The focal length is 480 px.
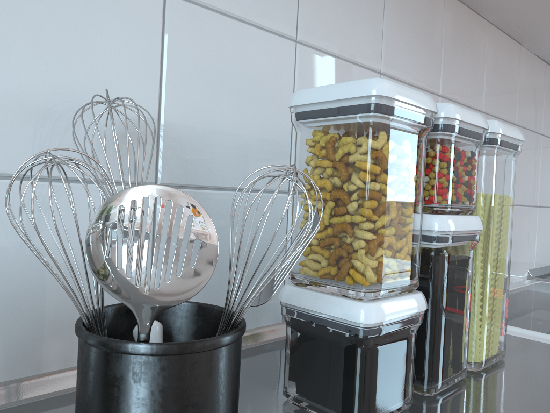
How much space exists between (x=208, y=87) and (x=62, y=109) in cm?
16

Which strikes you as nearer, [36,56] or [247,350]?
[36,56]

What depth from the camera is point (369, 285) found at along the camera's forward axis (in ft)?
1.14

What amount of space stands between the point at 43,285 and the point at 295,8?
0.42 metres

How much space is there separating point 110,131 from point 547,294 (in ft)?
3.03

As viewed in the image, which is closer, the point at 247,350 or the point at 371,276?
the point at 371,276

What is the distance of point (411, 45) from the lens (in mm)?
769

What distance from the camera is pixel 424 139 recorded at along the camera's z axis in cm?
39

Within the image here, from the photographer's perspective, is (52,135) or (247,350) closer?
(52,135)

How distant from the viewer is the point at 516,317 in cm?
75

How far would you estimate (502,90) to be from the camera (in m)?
1.03

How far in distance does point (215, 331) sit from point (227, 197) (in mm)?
228

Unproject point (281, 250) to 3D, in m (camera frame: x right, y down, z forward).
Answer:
(0.01, 0.02, 0.23)

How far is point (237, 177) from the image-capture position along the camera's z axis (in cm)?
53

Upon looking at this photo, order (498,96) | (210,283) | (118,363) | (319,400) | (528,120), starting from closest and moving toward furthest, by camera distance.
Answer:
1. (118,363)
2. (319,400)
3. (210,283)
4. (498,96)
5. (528,120)

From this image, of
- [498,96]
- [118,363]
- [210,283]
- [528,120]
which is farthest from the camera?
[528,120]

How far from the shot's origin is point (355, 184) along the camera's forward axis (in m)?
0.35

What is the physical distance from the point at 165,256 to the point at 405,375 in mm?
266

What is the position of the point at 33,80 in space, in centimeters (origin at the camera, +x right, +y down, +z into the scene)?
(-18, -10, 38)

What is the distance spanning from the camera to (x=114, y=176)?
1.41 ft

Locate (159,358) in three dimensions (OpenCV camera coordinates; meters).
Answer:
(-0.05, 0.08, 0.23)

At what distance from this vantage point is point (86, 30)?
1.33 ft

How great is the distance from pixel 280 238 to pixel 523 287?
727 millimetres
